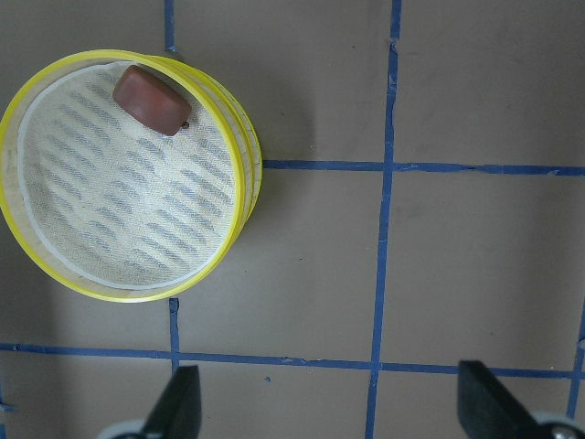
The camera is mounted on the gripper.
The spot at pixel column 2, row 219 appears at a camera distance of five hundred seven millimetres.
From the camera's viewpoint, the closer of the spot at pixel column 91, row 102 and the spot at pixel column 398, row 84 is the spot at pixel column 91, row 102.
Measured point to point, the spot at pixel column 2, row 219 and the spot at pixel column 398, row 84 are four hundred eighty-six millimetres apart.
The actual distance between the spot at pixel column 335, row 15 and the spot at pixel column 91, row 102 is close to two hundred fifty-nine millimetres.
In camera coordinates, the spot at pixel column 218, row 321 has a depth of five hundred thirteen millimetres.
